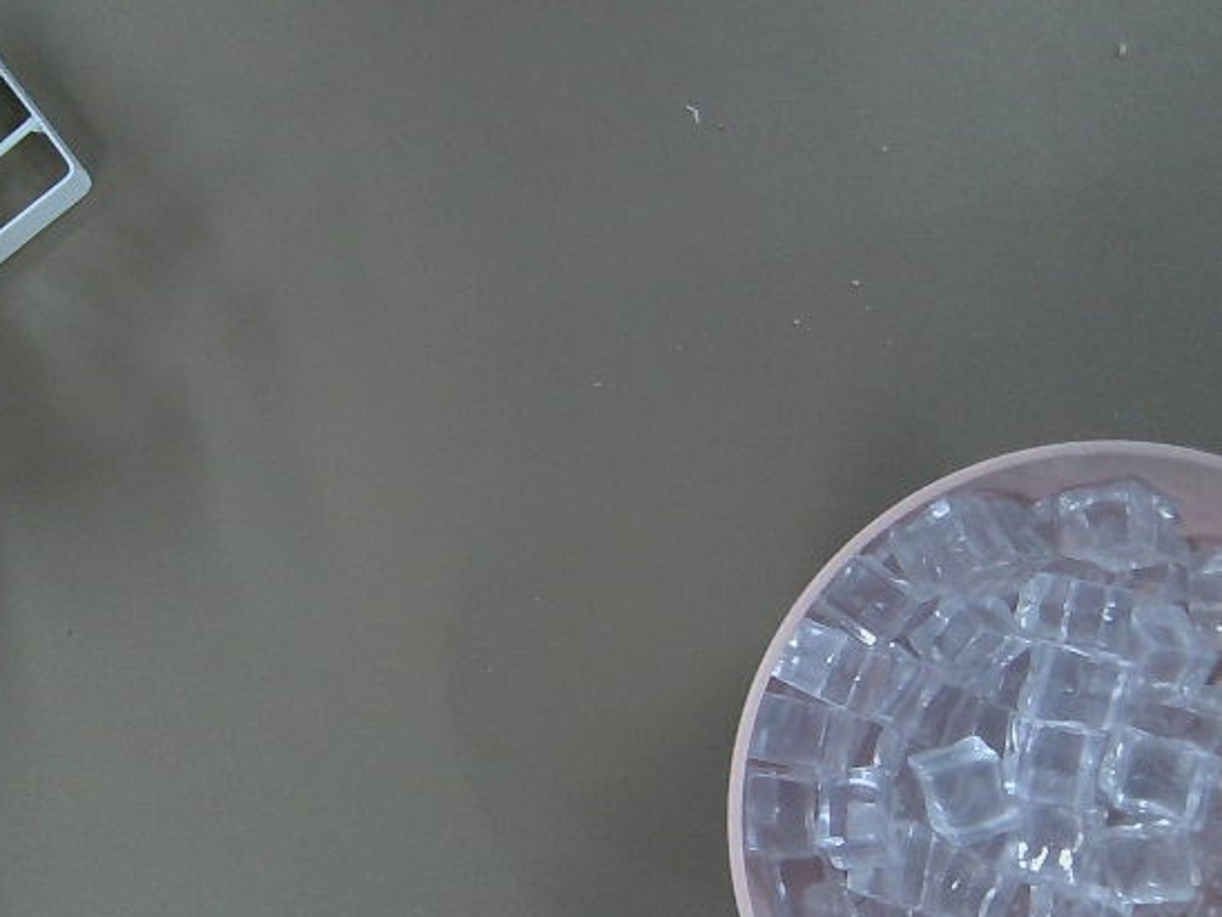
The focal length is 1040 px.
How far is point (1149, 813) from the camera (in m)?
0.297
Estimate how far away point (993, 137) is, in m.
0.372
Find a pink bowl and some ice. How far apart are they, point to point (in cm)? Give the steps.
Pink bowl: at (1040, 471), depth ≈ 27.8 cm
Ice: at (971, 808), depth ≈ 30.1 cm
Offset across the image ≈ 9.7 cm
Depth offset = 30.1 - 27.8 = 2.3 cm
Total distance = sqrt(offset across the image^2 + depth offset^2) = sqrt(9.7^2 + 2.3^2) = 10.0 cm
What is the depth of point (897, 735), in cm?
30.5
